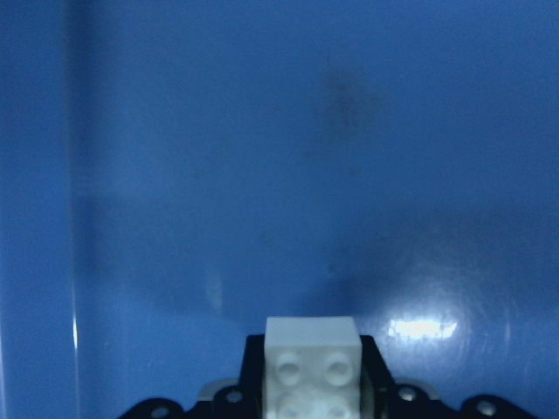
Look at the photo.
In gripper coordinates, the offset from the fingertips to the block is 3 millimeters to the left, 15 millimeters up and 28 millimeters back.
